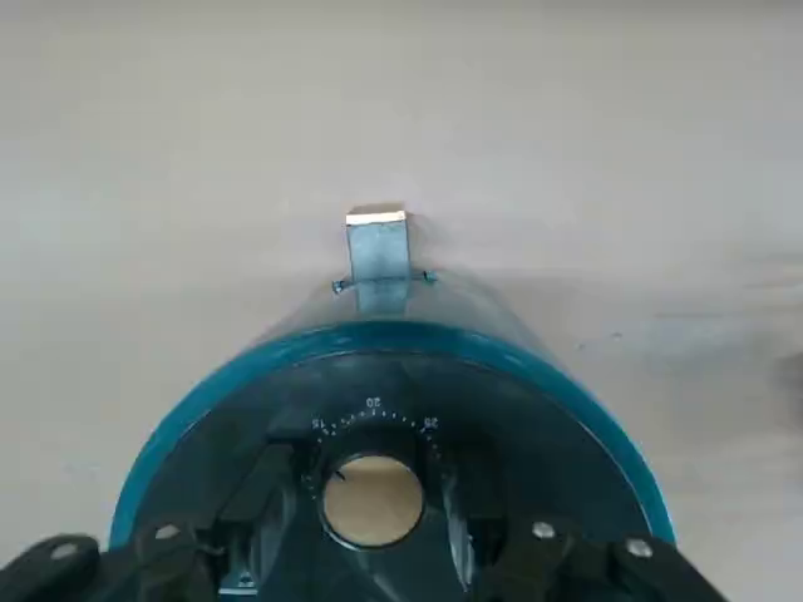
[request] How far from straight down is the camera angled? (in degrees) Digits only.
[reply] 7
